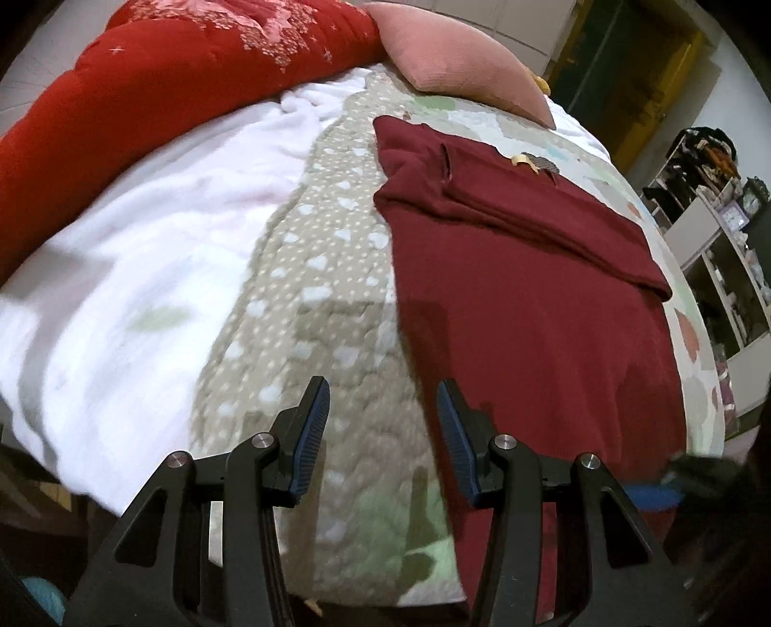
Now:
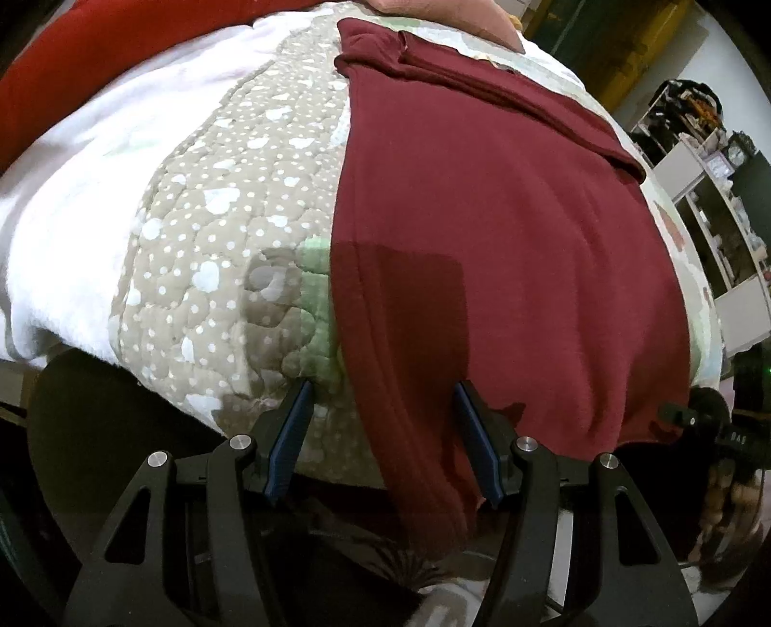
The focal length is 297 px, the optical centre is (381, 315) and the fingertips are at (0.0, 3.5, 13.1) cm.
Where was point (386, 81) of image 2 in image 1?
[429, 228]
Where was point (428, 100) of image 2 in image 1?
[470, 253]
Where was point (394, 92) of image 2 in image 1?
[437, 247]
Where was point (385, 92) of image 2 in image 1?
[429, 249]
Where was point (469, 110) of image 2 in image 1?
[510, 264]
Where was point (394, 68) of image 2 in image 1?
[437, 209]
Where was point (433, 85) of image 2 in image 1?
[475, 228]
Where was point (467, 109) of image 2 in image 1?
[508, 263]
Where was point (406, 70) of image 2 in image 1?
[449, 210]
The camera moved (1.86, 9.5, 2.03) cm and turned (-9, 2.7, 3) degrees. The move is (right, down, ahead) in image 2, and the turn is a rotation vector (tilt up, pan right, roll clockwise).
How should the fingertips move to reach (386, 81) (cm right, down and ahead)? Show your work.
Same point in image 1: (429, 228)
Lens distortion: too large to triangulate
Estimated depth ≈ 19.1 cm
Right of the camera ≈ 0.5 cm
Down from the camera ≈ -19.5 cm
From the fingertips = (right, down, depth) − fingertips = (0.5, -19.5, 19.1) − (0.0, 3.5, 13.1) = (0.5, -23.0, 6.0) cm
Is that point where the fingertips would close? no
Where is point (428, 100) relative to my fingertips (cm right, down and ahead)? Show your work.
Same point in image 1: (470, 253)
Lens distortion: too large to triangulate
Estimated depth ≈ 18.8 cm
Right of the camera ≈ 3.7 cm
Down from the camera ≈ -17.0 cm
From the fingertips = (right, down, depth) − fingertips = (3.7, -17.0, 18.8) − (0.0, 3.5, 13.1) = (3.7, -20.5, 5.7) cm
Is that point where the fingertips would close? no
